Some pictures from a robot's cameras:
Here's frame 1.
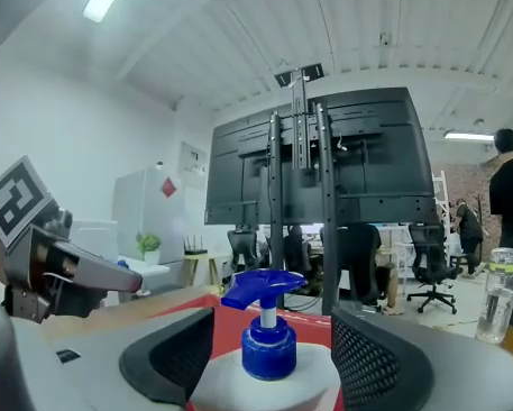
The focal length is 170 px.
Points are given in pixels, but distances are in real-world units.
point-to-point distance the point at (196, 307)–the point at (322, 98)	110 cm
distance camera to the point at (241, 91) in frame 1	240 cm
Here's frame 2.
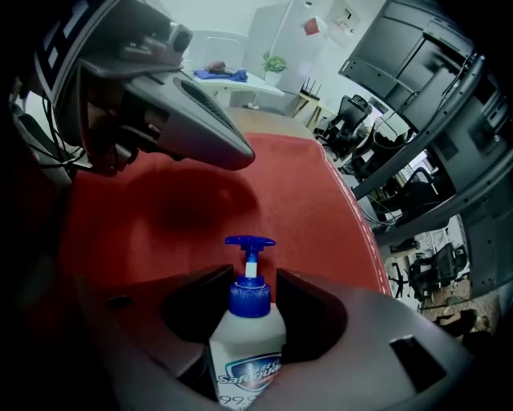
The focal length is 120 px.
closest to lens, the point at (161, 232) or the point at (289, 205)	The point at (161, 232)
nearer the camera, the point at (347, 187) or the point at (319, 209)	The point at (319, 209)
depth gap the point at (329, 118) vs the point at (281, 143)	173 cm
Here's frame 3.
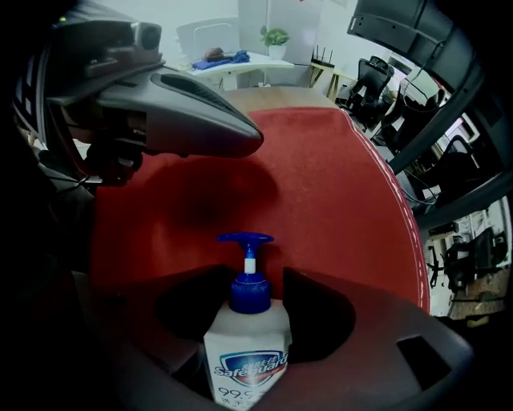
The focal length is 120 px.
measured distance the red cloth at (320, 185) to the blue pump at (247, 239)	12 cm
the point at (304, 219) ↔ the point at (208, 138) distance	13 cm
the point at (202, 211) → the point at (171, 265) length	8 cm
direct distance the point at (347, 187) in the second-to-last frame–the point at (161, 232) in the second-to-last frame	37 cm
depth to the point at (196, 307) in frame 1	42 cm
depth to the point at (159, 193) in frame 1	148 cm
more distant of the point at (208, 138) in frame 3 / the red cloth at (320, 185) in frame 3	The red cloth at (320, 185) in frame 3
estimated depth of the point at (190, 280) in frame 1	186 cm
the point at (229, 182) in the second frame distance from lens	19 cm
